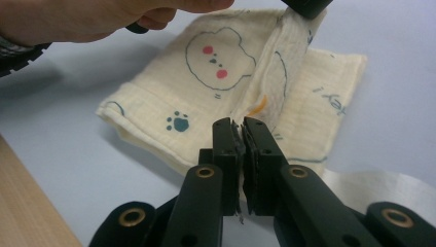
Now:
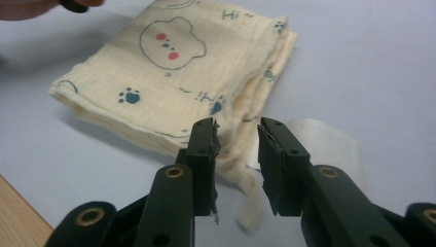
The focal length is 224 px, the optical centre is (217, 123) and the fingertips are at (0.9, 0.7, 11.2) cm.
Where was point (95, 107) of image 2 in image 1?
[141, 133]
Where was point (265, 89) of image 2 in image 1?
[334, 122]
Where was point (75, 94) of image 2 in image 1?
[121, 116]
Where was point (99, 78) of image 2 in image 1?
[146, 100]
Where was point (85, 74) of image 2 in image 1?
[132, 95]
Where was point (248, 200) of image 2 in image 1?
out of view
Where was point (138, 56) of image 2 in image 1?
[185, 73]
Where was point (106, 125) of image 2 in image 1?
[155, 152]
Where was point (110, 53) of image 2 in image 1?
[156, 69]
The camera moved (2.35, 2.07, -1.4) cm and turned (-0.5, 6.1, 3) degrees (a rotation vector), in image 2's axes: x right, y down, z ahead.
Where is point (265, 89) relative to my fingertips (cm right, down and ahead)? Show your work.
Match in image 1: (334, 122)
Lens distortion: small
With the camera's turn undone = (334, 122) rotated by (0.5, -6.1, -3) degrees = (305, 115)
Parallax in x = 305 - 265 = 40 px
Pixels from centre = 305 - 217 = 88 px
Depth = (focal length · move right - pixels from centre · move ahead) / parallax = (224 · 2.35 - 88 · (-1.4)) / 40 = (526.4 - (-123.2)) / 40 = 649.6 / 40 = 16.2 cm
Right of the camera = (x - centre x) · depth / focal length = (265 - 217) · 16.2 / 224 = 3.5 cm
Down from the camera = (y - centre y) · depth / focal length = (89 - 123) · 16.2 / 224 = -2.5 cm
From the fingertips = (right, down, depth) - fingertips = (3.5, -2.5, 16.2) - (0.9, 0.7, 11.2) = (2.6, -3.2, 5.0) cm
Would the fingertips close on that exact spot? no
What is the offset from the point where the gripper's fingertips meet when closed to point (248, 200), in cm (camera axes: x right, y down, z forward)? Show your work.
Match in image 1: out of view, so can't triangulate
Depth ≈ 13.1 cm
Right of the camera = (x - centre x) · depth / focal length = (248 - 217) · 13.1 / 224 = 1.8 cm
Down from the camera = (y - centre y) · depth / focal length = (200 - 123) · 13.1 / 224 = 4.5 cm
From the fingertips = (right, down, depth) - fingertips = (1.8, 4.5, 13.1) - (0.9, 0.7, 11.2) = (0.9, 3.8, 1.9) cm
Would the fingertips close on that exact spot? no
